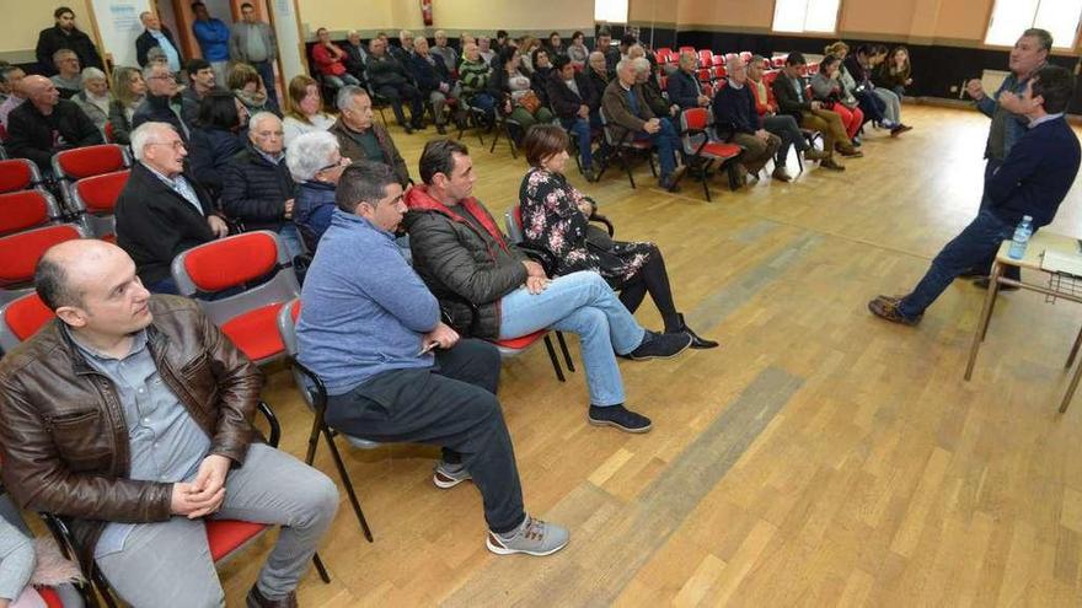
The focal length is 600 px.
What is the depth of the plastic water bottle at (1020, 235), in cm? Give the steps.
Edges: (1029, 216), (1013, 259)
Physical size ≈ 21.4 cm
Size in the image = sqrt((1029 - 1013)^2 + (259 - 216)^2) = 46 px
Depth = focal length * physical size / size in the image = 600 * 21.4 / 46 = 279.1 cm
